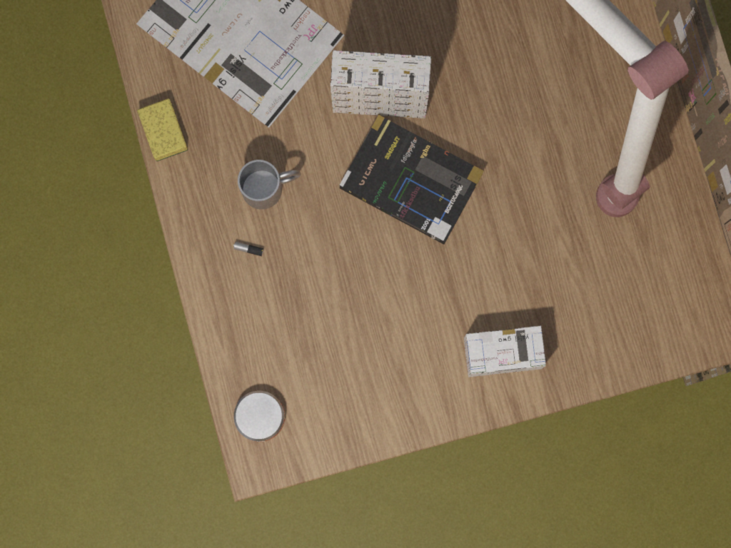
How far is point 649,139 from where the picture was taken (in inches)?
99.96

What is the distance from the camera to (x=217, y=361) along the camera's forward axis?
9.617 ft

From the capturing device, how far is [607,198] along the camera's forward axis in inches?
115.32

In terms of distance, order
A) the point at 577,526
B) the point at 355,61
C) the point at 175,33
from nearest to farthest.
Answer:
1. the point at 355,61
2. the point at 175,33
3. the point at 577,526

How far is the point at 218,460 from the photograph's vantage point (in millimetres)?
3630

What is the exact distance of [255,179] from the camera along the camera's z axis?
9.731ft

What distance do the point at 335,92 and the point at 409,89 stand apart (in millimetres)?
129

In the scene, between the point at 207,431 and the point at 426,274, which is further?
the point at 207,431

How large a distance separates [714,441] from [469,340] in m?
0.992

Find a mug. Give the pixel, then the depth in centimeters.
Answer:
(263, 183), 296.5 centimeters

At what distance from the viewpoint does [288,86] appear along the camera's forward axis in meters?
2.990

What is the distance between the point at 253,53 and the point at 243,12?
75mm

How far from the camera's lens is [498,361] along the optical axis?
112.20 inches

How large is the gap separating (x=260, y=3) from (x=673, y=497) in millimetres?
1397

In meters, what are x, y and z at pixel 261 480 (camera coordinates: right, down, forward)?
(-0.175, 0.349, 2.906)

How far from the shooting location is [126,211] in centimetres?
369.7

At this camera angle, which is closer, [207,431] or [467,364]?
[467,364]

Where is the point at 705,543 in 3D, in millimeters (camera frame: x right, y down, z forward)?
(713, 565, 3606)
